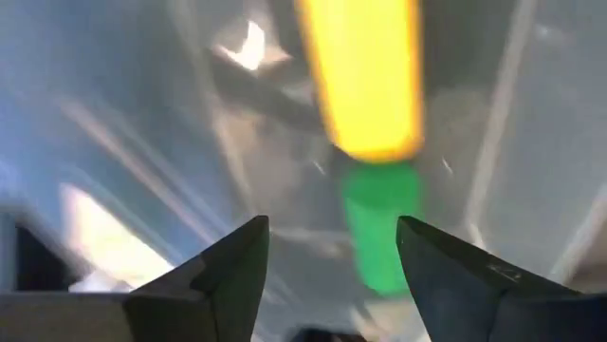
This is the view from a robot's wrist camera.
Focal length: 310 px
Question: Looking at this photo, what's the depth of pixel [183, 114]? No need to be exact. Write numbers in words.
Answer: fourteen centimetres

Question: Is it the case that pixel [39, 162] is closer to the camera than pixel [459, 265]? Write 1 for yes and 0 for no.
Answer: 0

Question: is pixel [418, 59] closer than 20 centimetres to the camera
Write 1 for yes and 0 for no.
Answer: 1

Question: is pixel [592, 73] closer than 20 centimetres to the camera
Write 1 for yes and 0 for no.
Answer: 1

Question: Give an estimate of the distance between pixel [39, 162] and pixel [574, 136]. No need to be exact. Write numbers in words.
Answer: twenty-six centimetres

